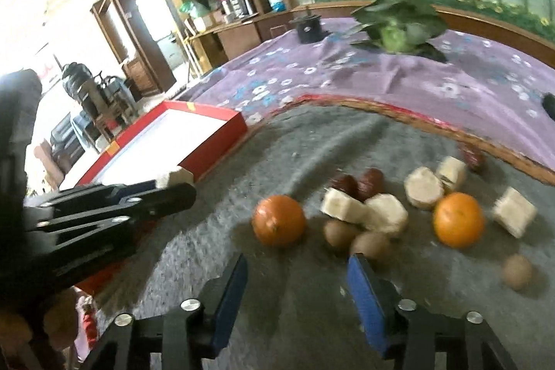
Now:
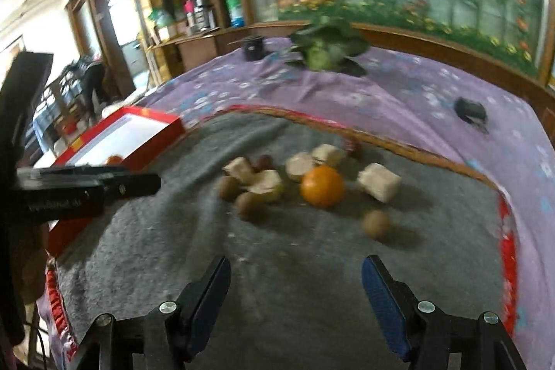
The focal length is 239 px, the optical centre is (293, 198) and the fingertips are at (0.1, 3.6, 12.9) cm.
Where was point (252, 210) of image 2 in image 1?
[376, 257]
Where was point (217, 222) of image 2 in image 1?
[320, 270]
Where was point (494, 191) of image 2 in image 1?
out of view
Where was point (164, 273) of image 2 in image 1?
[246, 342]
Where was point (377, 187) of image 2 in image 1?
[515, 221]
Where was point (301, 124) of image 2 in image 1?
[403, 123]
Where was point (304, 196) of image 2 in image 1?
[440, 234]
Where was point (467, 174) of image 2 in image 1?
out of view
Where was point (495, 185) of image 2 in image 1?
out of view
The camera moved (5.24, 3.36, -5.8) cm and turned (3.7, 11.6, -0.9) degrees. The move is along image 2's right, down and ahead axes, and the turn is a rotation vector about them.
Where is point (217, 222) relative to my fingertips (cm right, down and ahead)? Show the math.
Same point in image 1: (320, 270)
Lens distortion: small
Without the rotation = (320, 270) rotated by (-3.7, -11.6, 0.9) degrees = (270, 287)
Disparity in y = 287 − 222 = 65 px
Pixels from centre = 287 − 198 = 89 px
Depth = (focal length × move down − pixels from centre × move ahead) / disparity = (239 × 3.36 − 89 × (-5.8)) / 65 = (803.04 − (-516.2)) / 65 = 1319.24 / 65 = 20.3 cm
Right of the camera ≈ -6.7 cm
Down from the camera ≈ 2.1 cm
Offset = (right, down, depth) − fingertips = (-6.7, 2.1, 20.3) − (0.1, 3.6, 12.9) = (-6.8, -1.5, 7.4) cm
Between the fingers? no
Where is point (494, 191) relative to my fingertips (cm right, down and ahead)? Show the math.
Same point in image 1: out of view, so can't triangulate
Estimated depth ≈ 17.7 cm
Right of the camera ≈ 20.2 cm
Down from the camera ≈ -0.7 cm
Offset = (right, down, depth) − fingertips = (20.2, -0.7, 17.7) − (0.1, 3.6, 12.9) = (20.1, -4.3, 4.8) cm
Between the fingers? no
